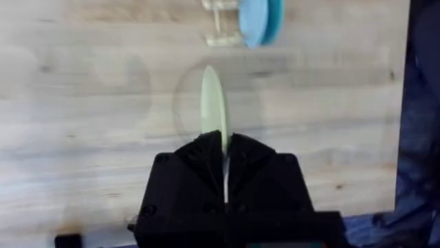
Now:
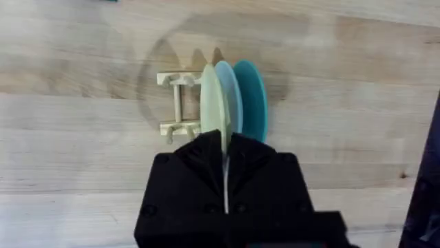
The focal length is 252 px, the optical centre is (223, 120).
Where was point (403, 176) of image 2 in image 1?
[392, 75]
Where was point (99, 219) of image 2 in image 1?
[166, 114]
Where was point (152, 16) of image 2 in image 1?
out of view
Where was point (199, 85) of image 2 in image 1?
[229, 8]
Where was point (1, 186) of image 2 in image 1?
[100, 89]
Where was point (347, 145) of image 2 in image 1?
[343, 51]
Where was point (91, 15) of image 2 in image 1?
out of view
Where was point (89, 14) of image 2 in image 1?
out of view
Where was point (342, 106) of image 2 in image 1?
[334, 19]
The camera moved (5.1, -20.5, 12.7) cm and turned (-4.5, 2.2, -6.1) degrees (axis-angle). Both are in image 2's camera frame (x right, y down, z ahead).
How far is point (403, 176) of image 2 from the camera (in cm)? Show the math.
Match in image 1: (392, 75)
Lens distortion: small
Without the rotation = (392, 75) rotated by (4.5, -2.2, 6.1) degrees = (385, 73)
Disparity in y = 73 - 176 = -103 px
Pixels from centre = 73 - 120 = -47 px
Depth = (focal length * move down - pixels from centre * move ahead) / disparity = (252 * (-20.5) - (-47) * 12.7) / (-103) = (-5166 - (-596.9)) / (-103) = -4569.1 / (-103) = 44.4 cm
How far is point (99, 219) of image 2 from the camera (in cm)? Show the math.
Match in image 1: (166, 114)
Lens distortion: small
Without the rotation = (166, 114) rotated by (4.5, -2.2, 6.1) degrees = (157, 87)
Disparity in y = 87 - 219 = -132 px
Pixels from centre = 87 - 120 = -33 px
Depth = (focal length * move down - pixels from centre * move ahead) / disparity = (252 * (-20.5) - (-33) * 12.7) / (-132) = (-5166 - (-419.1)) / (-132) = -4746.9 / (-132) = 36.0 cm
